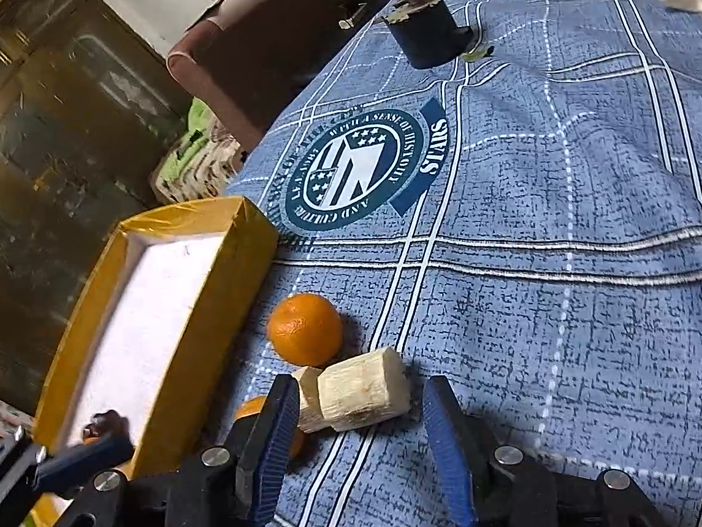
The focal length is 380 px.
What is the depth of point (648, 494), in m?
0.080
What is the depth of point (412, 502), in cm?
12.4
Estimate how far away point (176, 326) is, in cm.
26.5
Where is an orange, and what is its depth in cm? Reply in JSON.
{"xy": [303, 324], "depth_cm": 16.6}
